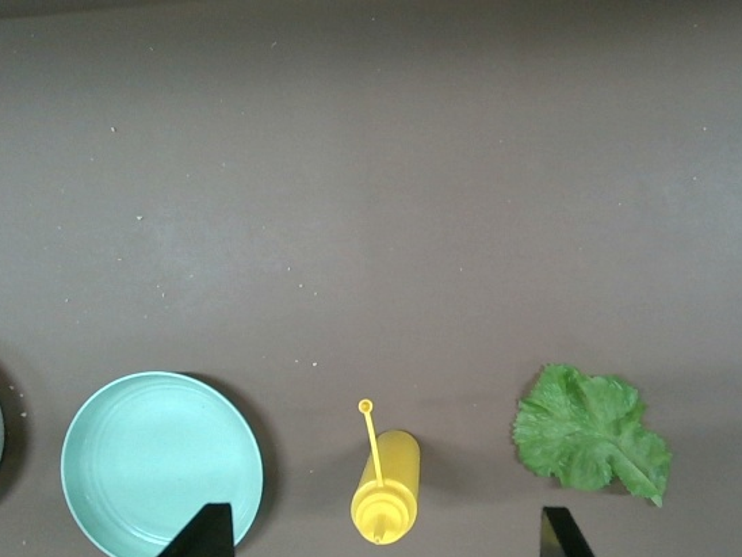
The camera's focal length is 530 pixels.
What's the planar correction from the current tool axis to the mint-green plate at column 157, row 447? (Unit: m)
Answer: The sideways and vertical offset from the gripper's axis to the mint-green plate at column 157, row 447 is 0.255 m to the left and 0.101 m down.
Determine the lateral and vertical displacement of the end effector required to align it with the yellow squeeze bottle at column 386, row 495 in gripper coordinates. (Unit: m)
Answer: Shift 0.016 m to the left and 0.081 m down.
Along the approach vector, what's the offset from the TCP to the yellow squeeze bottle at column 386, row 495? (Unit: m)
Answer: Approximately 0.195 m.
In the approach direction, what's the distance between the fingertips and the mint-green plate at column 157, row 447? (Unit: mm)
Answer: 349 mm or so.
